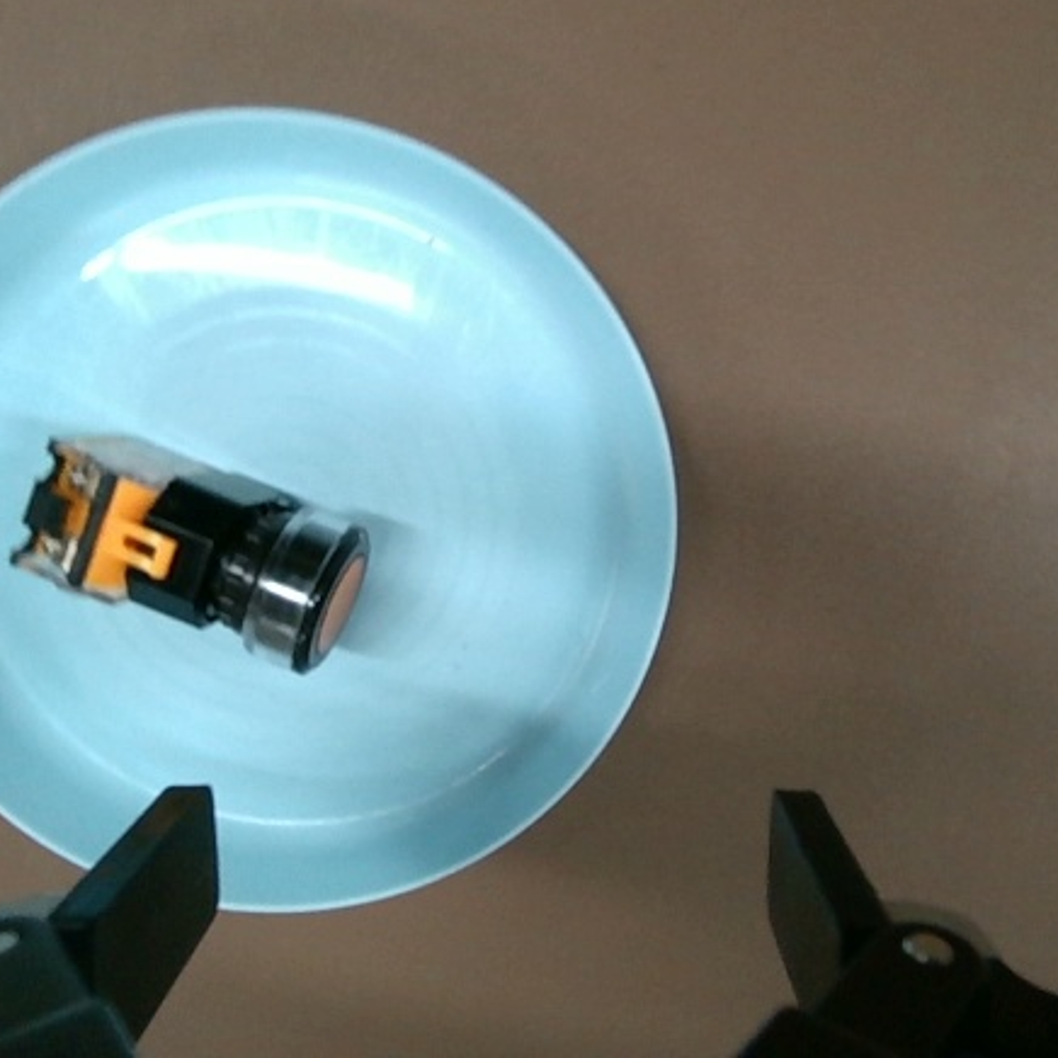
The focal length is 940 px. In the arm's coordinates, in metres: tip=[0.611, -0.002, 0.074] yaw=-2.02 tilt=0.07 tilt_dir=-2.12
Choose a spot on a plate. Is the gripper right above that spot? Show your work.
Plate: at (469, 328)
Spot straight below the gripper: (490, 707)
Error right in the image ≈ -0.003 m
Error up in the image ≈ 0.094 m
Image right, in the arm's axes = (cos(yaw), sin(yaw)) = (cos(-2.02), sin(-2.02)) = (-0.434, -0.901)
Image up, in the arm's axes = (-sin(yaw), cos(yaw)) = (0.901, -0.434)
Move = error right * image right + error up * image up = -0.003 * (-0.434, -0.901) + 0.094 * (0.901, -0.434) = (0.086, -0.038) m
Target = tip + move = (0.611, -0.002) + (0.086, -0.038) = (0.697, -0.040) m
Distance to move = sqrt(0.086^2 + (-0.038)^2) = 0.094 m
Lined up (within 0.02 m)? 0.094 >= 0.02, so no
